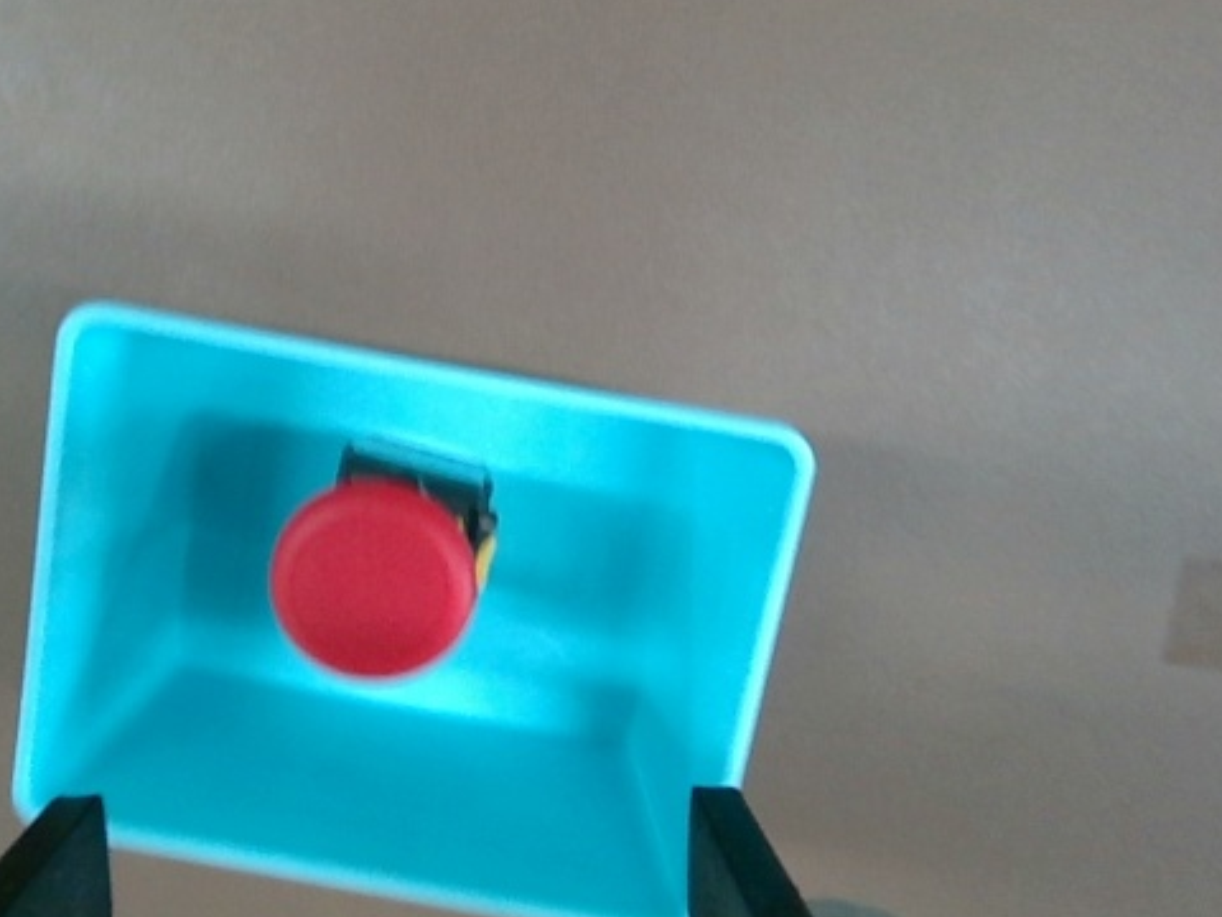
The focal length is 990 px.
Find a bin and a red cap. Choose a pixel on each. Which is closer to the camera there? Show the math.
Bin: pixel (408, 801), depth ≈ 22.8 cm
Red cap: pixel (375, 579), depth ≈ 17.9 cm
Depths: 17.9 < 22.8
Closer: red cap
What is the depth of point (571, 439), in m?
0.25
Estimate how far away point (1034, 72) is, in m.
0.23
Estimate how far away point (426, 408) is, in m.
0.25
